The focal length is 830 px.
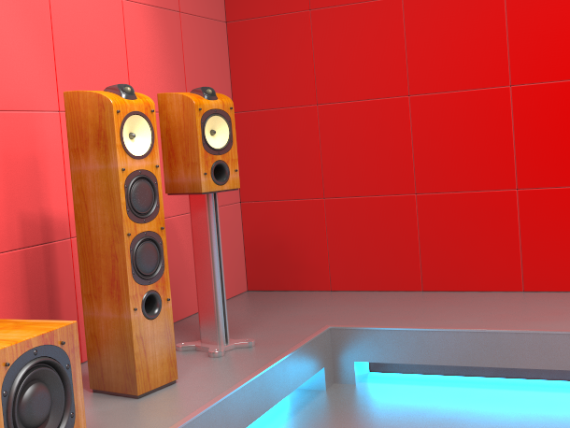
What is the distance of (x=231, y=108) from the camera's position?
3290 millimetres

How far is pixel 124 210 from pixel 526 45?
2.21m

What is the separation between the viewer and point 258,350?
3.29 metres

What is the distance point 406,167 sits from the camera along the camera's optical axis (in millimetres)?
4225

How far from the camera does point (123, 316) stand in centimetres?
276

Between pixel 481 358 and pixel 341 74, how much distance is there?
1688 millimetres

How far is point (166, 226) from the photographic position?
3.91 meters

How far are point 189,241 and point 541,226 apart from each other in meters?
1.71

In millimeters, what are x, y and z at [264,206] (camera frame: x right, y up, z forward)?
(-111, 39, 4568)

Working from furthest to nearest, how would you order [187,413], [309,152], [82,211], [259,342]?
[309,152] > [259,342] > [82,211] > [187,413]

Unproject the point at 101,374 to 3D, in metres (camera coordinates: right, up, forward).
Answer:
(-0.63, -0.55, 2.85)

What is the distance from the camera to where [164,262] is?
9.45 feet

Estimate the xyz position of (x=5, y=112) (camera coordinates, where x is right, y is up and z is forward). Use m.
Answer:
(-1.00, 0.36, 2.94)

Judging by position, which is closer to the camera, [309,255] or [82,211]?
[82,211]

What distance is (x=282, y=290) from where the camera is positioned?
180 inches

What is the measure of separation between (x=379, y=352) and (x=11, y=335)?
1.78 m

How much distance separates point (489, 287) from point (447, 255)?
0.84 feet

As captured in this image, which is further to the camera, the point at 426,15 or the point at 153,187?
the point at 426,15

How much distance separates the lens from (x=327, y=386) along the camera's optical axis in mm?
3569

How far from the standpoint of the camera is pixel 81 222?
9.25 feet

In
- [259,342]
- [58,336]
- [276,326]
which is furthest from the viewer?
[276,326]

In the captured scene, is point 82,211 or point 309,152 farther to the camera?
point 309,152

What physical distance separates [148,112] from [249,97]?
5.79 ft
